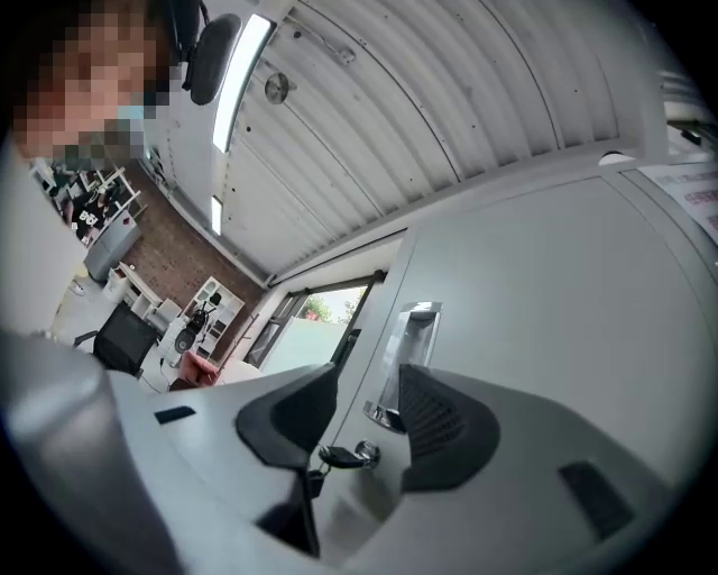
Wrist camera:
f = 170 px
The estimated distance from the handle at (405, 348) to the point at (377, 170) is 1.46 meters.
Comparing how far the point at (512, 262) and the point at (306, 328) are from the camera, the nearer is the point at (512, 262).
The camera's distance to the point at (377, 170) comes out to 1.22 meters.
